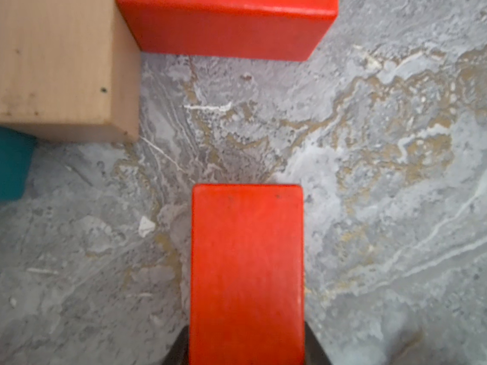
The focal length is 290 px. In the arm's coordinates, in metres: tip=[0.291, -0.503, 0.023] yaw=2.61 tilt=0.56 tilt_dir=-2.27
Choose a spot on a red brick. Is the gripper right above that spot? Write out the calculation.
Red brick: at (246, 258)
Spot straight below the gripper: (244, 332)
Error right in the picture ≈ -0.002 m
Error up in the picture ≈ 0.027 m
Picture right, in the arm's axes = (cos(yaw), sin(yaw)) = (cos(2.61), sin(2.61)) = (-0.862, 0.507)
Picture up, in the arm's axes = (-sin(yaw), cos(yaw)) = (-0.507, -0.862)
Move = error right · picture right + error up · picture up = -0.002 · (-0.862, 0.507) + 0.027 · (-0.507, -0.862) = (-0.012, -0.024) m
Goal = tip + move = (0.291, -0.503) + (-0.012, -0.024) = (0.279, -0.527) m
Length of the move = √((-0.012)² + (-0.024)²) = 0.027 m
Lined up (within 0.02 m)? 0.027 ≥ 0.02, so no
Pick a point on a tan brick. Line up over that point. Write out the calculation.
Tan brick: at (53, 23)
Spot straight below the gripper: (244, 332)
Error right in the picture ≈ -0.050 m
Error up in the picture ≈ 0.082 m
Picture right, in the arm's axes = (cos(yaw), sin(yaw)) = (cos(2.61), sin(2.61)) = (-0.862, 0.507)
Picture up, in the arm's axes = (-sin(yaw), cos(yaw)) = (-0.507, -0.862)
Move = error right · picture right + error up · picture up = -0.050 · (-0.862, 0.507) + 0.082 · (-0.507, -0.862) = (0.002, -0.096) m
Goal = tip + move = (0.291, -0.503) + (0.002, -0.096) = (0.293, -0.599) m
Length of the move = √(0.002² + (-0.096)²) = 0.096 m
Already lined up (within 0.02 m)? 0.096 ≥ 0.02, so no
